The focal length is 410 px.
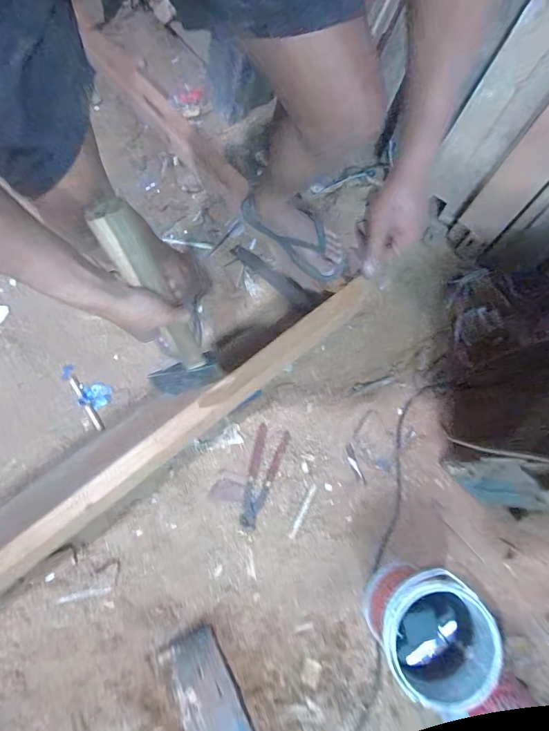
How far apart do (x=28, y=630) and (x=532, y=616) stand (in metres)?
1.033

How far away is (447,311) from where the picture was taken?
1.039 metres

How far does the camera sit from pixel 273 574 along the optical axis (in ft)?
2.864

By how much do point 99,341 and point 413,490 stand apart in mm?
840

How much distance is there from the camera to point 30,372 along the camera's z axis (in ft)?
3.353

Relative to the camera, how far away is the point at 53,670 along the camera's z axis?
826 mm

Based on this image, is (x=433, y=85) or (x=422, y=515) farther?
(x=422, y=515)

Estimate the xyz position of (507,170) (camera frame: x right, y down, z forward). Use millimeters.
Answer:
(548, -459, 957)

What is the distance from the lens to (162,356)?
1020 millimetres

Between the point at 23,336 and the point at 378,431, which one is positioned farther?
the point at 23,336

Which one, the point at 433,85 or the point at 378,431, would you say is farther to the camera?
the point at 378,431

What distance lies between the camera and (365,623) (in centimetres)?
85.6

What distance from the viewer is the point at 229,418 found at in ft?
3.156

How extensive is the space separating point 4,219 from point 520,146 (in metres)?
1.039

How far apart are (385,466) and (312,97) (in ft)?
2.416

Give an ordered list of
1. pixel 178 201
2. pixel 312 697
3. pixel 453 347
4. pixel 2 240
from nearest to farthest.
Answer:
1. pixel 2 240
2. pixel 312 697
3. pixel 453 347
4. pixel 178 201

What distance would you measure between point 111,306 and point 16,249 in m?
0.103

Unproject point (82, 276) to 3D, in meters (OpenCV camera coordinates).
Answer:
(-0.206, -0.095, 0.437)

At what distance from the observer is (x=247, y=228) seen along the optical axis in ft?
3.615

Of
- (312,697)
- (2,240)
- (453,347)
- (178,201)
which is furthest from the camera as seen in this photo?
(178,201)

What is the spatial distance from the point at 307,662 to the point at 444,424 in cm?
58.1

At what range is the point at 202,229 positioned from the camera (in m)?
1.129

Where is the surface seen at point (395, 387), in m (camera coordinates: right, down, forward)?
(0.292, 0.054, 0.986)
